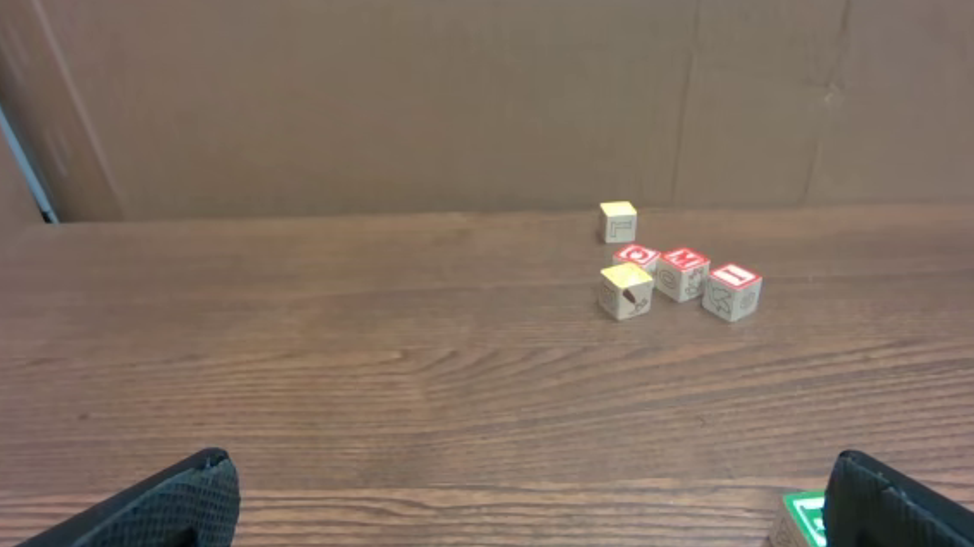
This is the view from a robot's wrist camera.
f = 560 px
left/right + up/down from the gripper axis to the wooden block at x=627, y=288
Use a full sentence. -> The alignment correction needed for the wooden block at x=627, y=288 in the gripper frame is 7.7cm to the right and 11.4cm down.
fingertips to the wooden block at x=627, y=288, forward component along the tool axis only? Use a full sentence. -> Counting only the direction the gripper points, the wooden block at x=627, y=288 is ahead of the jaw tips by 30.1cm.
